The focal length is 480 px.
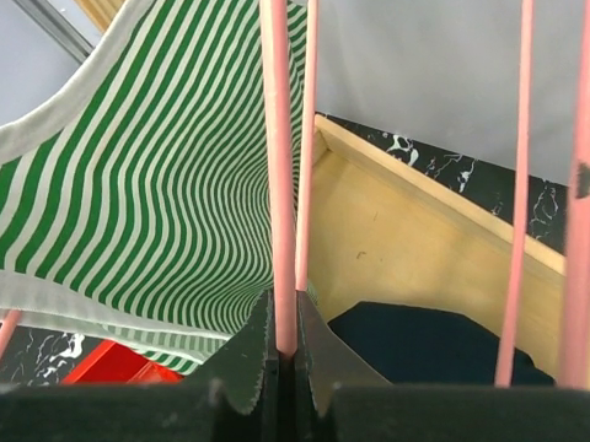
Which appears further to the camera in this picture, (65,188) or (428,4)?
(428,4)

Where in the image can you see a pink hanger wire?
(283, 183)

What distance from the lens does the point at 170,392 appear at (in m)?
0.033

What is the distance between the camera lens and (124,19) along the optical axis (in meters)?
0.212

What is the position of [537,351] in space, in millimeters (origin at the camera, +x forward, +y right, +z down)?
(453, 231, 125)

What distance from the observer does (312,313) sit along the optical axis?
0.117 meters

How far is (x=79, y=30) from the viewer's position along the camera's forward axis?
783 millimetres

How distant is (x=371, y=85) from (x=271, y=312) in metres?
0.446

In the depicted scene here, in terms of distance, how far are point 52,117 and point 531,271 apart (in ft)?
1.466

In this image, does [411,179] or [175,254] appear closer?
[175,254]

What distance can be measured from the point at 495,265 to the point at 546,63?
207 millimetres

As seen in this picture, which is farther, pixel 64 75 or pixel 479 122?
pixel 64 75

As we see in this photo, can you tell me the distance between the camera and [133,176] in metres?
0.227

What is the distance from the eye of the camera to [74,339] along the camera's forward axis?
0.614 m

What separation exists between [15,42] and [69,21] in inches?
3.47

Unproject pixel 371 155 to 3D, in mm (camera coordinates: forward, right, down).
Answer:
(530, 84, -72)

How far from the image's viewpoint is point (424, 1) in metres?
0.375

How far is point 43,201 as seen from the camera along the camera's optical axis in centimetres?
17.7
